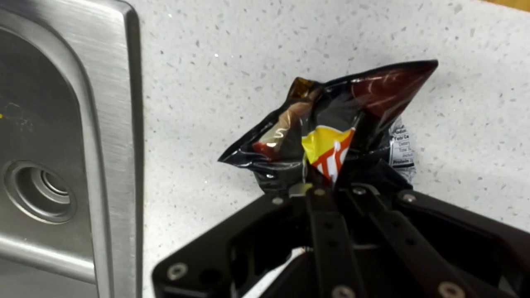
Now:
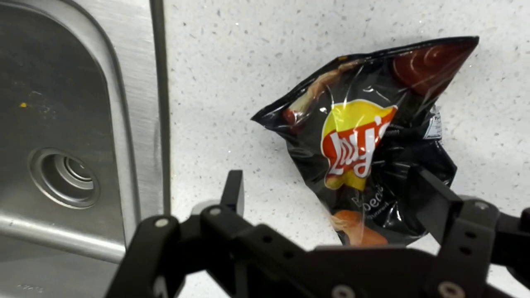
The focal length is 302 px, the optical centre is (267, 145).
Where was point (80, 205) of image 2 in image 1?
[55, 220]
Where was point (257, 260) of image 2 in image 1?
on the gripper
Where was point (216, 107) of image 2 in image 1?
[193, 137]
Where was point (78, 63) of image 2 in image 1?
[58, 76]
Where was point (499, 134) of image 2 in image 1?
[482, 179]
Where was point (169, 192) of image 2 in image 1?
[142, 220]
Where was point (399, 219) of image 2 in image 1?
hidden
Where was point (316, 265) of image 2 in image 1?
on the gripper
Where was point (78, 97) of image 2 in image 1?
[57, 111]
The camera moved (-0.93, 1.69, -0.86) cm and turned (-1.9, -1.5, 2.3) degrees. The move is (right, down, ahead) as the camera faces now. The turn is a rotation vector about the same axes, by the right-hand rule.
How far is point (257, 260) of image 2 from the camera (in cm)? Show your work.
In image 1: it moves with the camera, so can't triangulate
Depth by eye ≈ 8.7 cm
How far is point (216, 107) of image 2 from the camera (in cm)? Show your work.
In image 1: (193, 137)
Lens distortion: small
Corrected for the turn = (193, 137) rotated by (1.9, 1.5, -2.3) degrees = (201, 130)
Shift in y = 130 - 107 = 23 px
Pixels from centre = 130 - 145 = -15 px
Depth = (focal length * move down - pixels from centre * move ahead) / shift = (302 * 1.69 - (-15) * (-0.86)) / 23 = (510.38 - 12.9) / 23 = 497.48 / 23 = 21.6 cm
